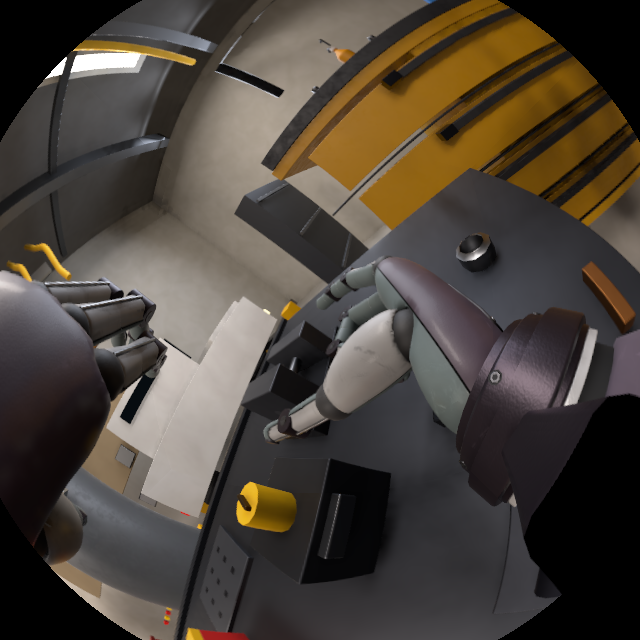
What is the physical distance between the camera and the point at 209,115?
7.457ft

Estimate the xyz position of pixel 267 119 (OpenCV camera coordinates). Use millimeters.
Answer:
(-816, -3118, 2358)

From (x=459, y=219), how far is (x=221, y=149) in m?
4.189

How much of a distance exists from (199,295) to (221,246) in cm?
134.8

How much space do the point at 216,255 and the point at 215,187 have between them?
57.39 inches

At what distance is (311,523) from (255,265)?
476.3 cm

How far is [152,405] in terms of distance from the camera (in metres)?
1.249

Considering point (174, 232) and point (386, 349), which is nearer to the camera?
point (386, 349)

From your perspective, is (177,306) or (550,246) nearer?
(550,246)

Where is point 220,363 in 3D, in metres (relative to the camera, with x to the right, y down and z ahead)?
(-0.870, 0.380, 1.771)

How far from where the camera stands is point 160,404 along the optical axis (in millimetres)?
1296

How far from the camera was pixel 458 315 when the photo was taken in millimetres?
63

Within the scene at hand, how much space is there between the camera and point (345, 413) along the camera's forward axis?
10.4cm

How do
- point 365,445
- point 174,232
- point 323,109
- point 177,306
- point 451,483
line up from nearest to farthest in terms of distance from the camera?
1. point 451,483
2. point 365,445
3. point 323,109
4. point 177,306
5. point 174,232

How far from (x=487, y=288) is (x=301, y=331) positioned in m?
0.298

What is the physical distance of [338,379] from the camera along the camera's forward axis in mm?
95

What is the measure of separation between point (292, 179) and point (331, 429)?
373.4 cm

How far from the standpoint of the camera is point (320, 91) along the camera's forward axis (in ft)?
1.465

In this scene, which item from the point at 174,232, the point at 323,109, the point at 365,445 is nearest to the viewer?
the point at 365,445

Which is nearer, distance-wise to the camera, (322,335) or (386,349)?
(386,349)

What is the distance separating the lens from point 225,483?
48.1 centimetres

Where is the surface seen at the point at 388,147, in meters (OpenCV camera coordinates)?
(0.230, -0.579, 0.557)

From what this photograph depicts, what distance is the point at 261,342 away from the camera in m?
2.152
